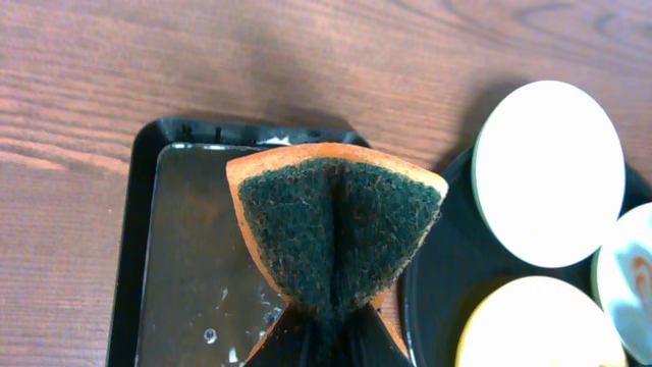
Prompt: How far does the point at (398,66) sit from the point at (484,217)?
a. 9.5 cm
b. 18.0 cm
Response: b

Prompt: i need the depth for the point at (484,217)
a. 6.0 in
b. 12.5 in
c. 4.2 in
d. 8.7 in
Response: b

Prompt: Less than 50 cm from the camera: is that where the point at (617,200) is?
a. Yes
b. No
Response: a

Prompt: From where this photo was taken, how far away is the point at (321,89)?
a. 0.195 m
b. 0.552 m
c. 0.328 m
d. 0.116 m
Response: c

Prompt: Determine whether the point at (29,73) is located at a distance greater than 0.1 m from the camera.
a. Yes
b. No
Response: a

